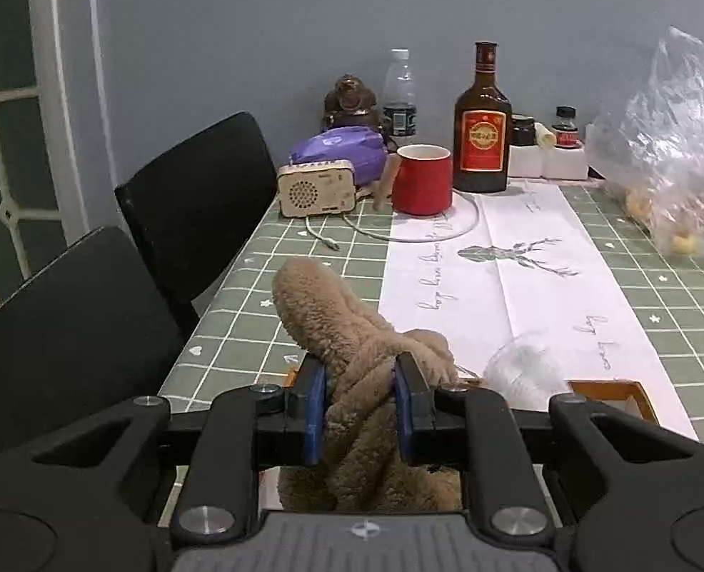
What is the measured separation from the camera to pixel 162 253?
58.5cm

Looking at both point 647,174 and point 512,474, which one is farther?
point 647,174

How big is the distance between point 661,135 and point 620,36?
0.313 m

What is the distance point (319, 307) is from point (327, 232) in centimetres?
58.7

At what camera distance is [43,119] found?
1.067m

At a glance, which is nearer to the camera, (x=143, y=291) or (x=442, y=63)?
(x=143, y=291)

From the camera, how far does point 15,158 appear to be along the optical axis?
1.251m

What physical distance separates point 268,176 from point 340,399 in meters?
0.785

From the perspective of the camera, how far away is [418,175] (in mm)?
748

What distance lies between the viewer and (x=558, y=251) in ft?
2.232

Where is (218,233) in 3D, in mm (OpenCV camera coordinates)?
(-181, -69, 710)

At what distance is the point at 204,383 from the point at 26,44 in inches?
45.60

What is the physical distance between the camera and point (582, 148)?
2.951 ft

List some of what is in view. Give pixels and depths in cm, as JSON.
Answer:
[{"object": "mug", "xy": [423, 179], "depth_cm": 75.1}, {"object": "white printed runner", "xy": [506, 276], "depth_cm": 62.8}]

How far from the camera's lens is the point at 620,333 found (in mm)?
515

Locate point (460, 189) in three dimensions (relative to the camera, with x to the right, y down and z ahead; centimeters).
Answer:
(18.0, -15.9, 87.2)

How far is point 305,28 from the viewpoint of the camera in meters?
0.921

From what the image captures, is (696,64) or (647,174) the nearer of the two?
(647,174)
